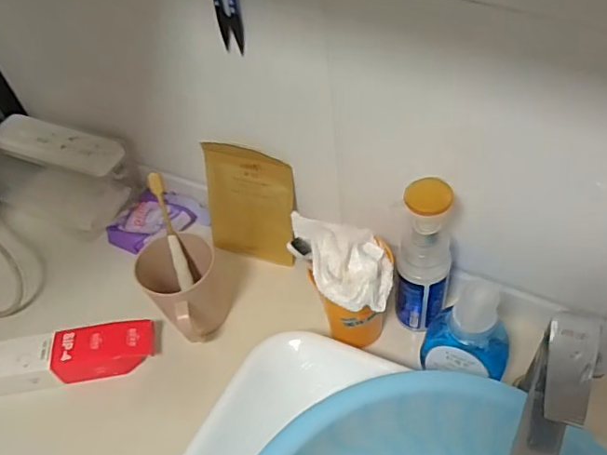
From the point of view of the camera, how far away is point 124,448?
67.6cm

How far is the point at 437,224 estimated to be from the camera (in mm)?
501

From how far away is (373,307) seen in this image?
1.638ft

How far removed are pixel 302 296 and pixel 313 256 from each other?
16.8 centimetres

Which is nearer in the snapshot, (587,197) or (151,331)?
(587,197)

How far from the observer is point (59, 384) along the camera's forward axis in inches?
24.13

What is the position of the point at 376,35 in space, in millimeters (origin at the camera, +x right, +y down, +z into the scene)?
(75, -184, 543)

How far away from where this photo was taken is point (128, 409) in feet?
2.14

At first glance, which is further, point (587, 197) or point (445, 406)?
point (587, 197)

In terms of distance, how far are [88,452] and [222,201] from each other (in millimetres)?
351

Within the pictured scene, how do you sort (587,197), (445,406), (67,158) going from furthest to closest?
(67,158)
(587,197)
(445,406)

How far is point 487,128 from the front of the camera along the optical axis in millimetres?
568

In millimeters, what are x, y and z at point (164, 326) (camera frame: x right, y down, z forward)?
(-162, 119, 652)

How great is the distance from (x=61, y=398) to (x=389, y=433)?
0.39 m

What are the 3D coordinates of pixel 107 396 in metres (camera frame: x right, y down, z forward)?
(-0.226, 0.201, 0.642)

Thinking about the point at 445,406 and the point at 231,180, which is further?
the point at 231,180

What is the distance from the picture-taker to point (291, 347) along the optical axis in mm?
527

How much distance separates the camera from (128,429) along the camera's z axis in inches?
26.29

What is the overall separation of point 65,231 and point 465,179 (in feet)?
1.74

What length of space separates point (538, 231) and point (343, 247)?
0.23 meters

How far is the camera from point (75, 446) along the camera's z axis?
0.66m

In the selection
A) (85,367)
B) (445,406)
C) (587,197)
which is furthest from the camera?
(85,367)

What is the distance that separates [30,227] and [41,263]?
65 mm
